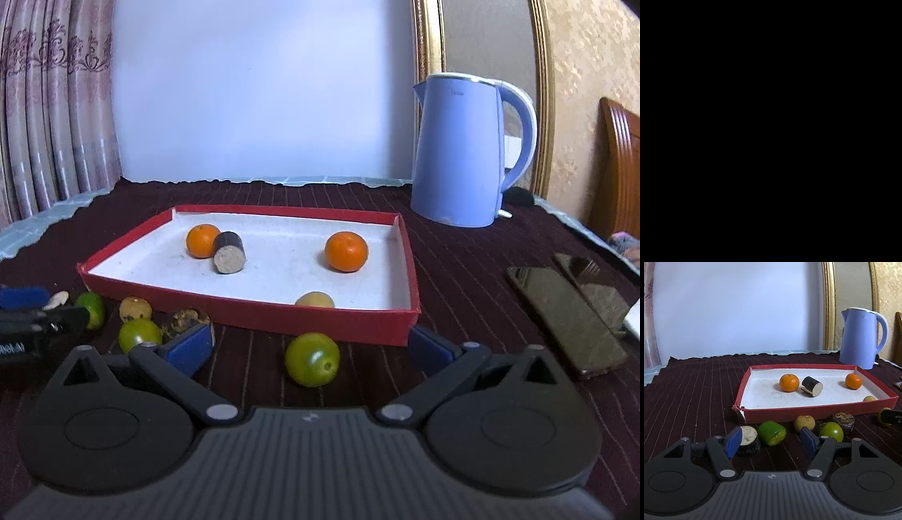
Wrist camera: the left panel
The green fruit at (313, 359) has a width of 1.3 inches.
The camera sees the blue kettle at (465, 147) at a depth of 14.7 inches.
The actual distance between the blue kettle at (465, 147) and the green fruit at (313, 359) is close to 14.8 inches.
